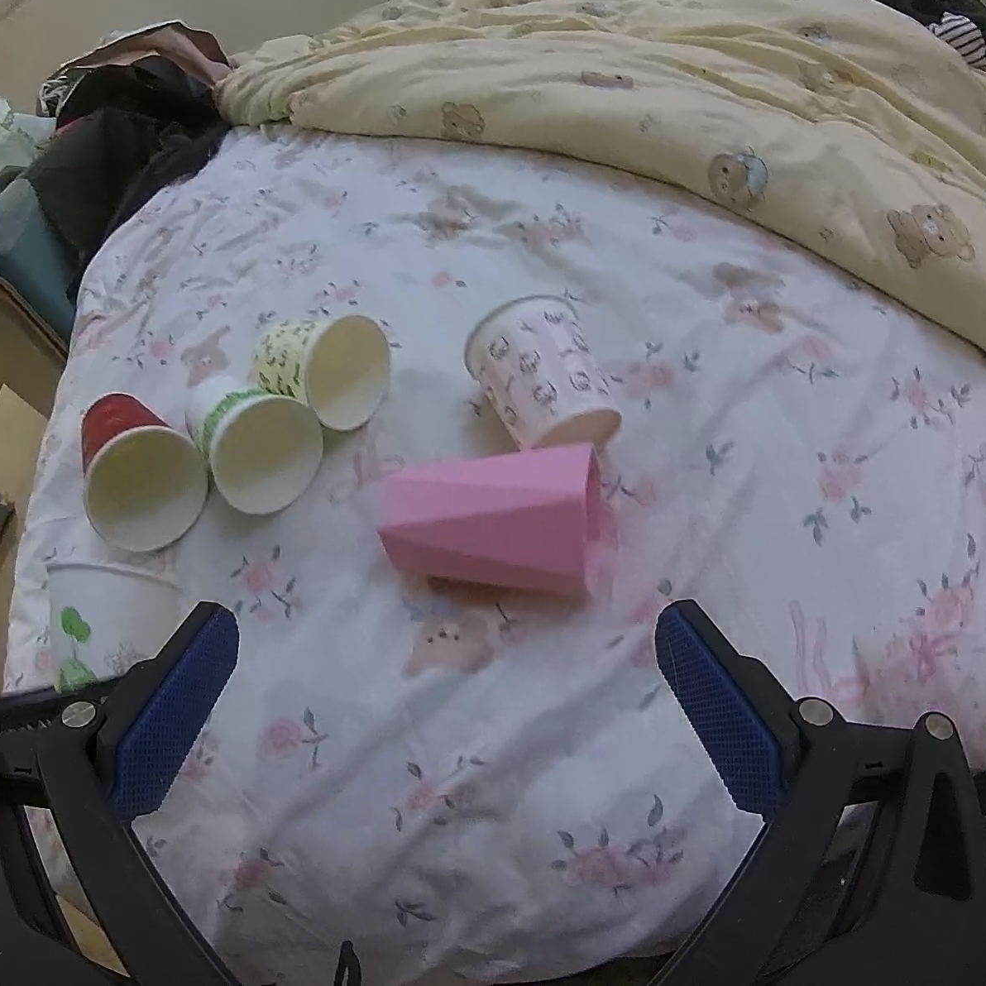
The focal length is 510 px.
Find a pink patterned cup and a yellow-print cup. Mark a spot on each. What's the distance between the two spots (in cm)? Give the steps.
Pink patterned cup: at (528, 356), depth: about 24.1 cm
Yellow-print cup: at (331, 364), depth: about 29.0 cm
Gap in the image plane: about 10.7 cm
Depth gap = 29.0 - 24.1 = 4.9 cm
Distance = sqrt(gap in the image plane^2 + depth gap^2) = sqrt(10.7^2 + 4.9^2) = 11.8 cm
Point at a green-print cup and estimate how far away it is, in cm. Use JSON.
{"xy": [261, 442], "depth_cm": 27.8}
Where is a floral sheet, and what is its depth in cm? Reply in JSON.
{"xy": [477, 786], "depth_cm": 18.1}
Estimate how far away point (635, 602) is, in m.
0.21
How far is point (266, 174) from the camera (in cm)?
57.0
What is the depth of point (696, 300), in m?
0.29
